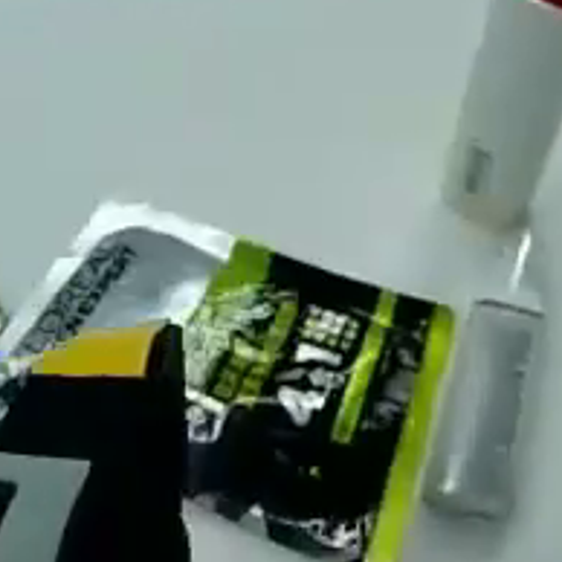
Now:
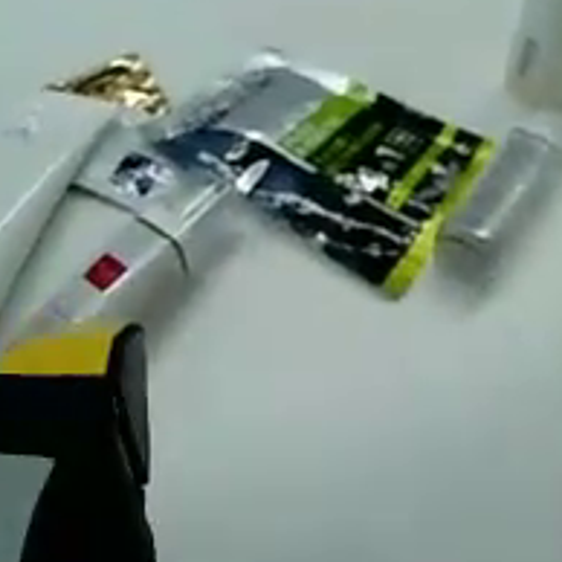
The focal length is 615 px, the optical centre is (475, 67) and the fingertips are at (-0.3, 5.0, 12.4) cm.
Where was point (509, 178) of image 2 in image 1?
[484, 374]
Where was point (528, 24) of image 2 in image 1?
[476, 129]
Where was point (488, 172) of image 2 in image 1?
[454, 368]
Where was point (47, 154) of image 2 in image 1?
out of view
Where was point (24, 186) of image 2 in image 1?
out of view
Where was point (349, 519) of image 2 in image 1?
out of view
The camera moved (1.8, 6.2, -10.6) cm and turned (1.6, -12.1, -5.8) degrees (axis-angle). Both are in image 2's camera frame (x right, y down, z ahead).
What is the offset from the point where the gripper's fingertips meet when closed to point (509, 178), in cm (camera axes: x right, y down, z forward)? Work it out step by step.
Match in image 1: (484, 374)
Lens distortion: too large to triangulate
Depth by eye ≈ 28.1 cm
Right of the camera = (x − centre x) × depth / focal length = (509 − 475) × 28.1 / 615 = 1.6 cm
Down from the camera = (y − centre y) × depth / focal length = (178 − 67) × 28.1 / 615 = 5.1 cm
Offset = (right, down, depth) − fingertips = (1.6, 5.1, 28.1) − (-0.3, 5.0, 12.4) = (1.9, 0.1, 15.7) cm
Is that point where the fingertips would close? no
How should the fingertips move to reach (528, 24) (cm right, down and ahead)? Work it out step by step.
Match in image 1: (476, 129)
Lens distortion: small
Corrected for the turn = (476, 129) rotated by (-1.6, 12.1, 5.8) degrees = (600, 154)
Parallax in y = 154 − 24 = 130 px
Pixels from centre = 154 − 67 = 87 px
Depth = (focal length × move down − pixels from centre × move ahead) / parallax = (615 × 6.2 − 87 × (-10.6)) / 130 = (3813 − (-922.2)) / 130 = 4735.2 / 130 = 36.4 cm
Right of the camera = (x − centre x) × depth / focal length = (528 − 475) × 36.4 / 615 = 3.1 cm
Down from the camera = (y − centre y) × depth / focal length = (24 − 67) × 36.4 / 615 = -2.5 cm
Offset = (right, down, depth) − fingertips = (3.1, -2.5, 36.4) − (-0.3, 5.0, 12.4) = (3.4, -7.5, 24.0) cm
Is that point where the fingertips would close? no
